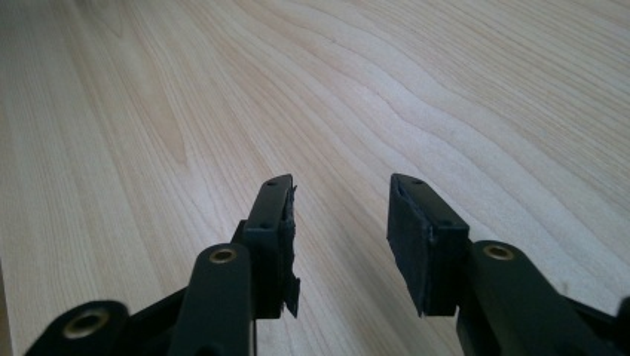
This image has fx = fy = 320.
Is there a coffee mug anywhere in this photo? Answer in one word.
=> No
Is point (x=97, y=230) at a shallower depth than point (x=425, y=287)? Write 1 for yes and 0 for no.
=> 0
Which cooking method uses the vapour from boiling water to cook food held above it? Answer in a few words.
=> Steaming
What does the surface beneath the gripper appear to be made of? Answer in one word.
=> Wood
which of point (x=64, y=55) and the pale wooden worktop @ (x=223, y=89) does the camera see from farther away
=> Point (x=64, y=55).
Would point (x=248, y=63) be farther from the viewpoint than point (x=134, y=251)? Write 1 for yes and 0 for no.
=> 1
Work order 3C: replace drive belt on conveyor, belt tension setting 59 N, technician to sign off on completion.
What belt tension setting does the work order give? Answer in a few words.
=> 59 N
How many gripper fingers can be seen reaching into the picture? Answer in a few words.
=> Two fingers
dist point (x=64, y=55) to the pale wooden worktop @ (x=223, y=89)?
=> 155mm.
